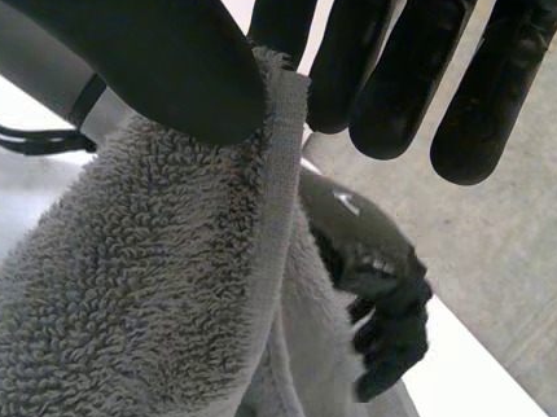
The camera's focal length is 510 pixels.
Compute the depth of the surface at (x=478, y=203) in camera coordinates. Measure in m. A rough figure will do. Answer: 0.79 m.
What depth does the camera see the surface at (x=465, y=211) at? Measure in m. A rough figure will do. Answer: 0.80 m.
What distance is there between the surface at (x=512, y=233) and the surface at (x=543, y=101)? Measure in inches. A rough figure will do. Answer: 8 in.
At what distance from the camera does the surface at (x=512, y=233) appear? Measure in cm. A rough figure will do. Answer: 74 cm.
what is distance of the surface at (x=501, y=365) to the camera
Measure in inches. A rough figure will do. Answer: 29 in.
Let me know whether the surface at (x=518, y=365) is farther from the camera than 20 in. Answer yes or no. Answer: Yes.
